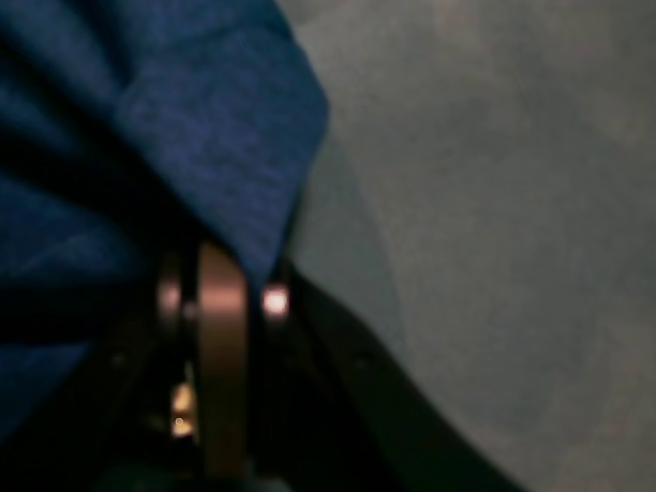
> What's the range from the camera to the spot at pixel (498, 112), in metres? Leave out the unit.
0.16
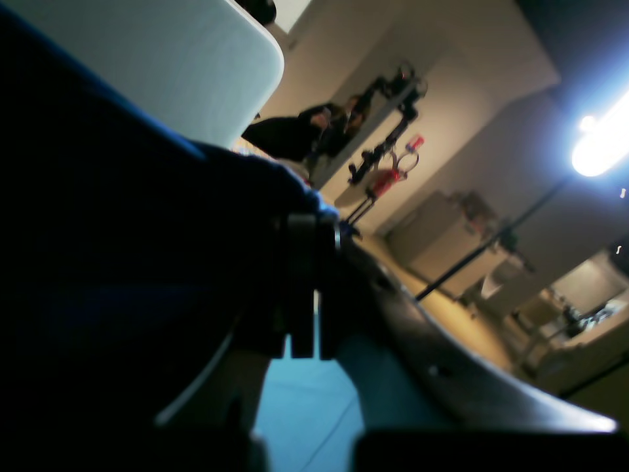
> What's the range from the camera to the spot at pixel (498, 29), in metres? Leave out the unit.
2.73
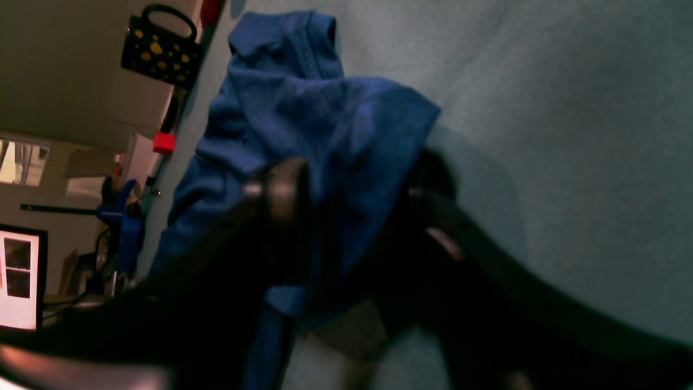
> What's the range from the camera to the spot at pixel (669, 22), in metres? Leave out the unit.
0.07
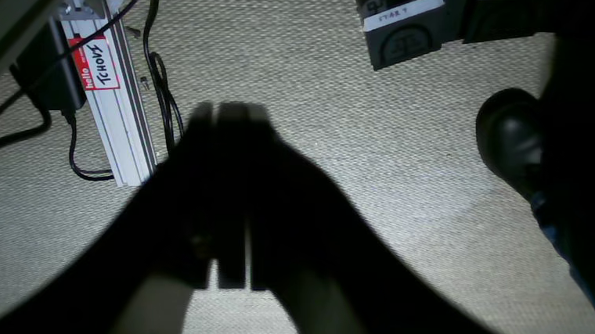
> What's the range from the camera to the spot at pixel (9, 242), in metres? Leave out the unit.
0.99
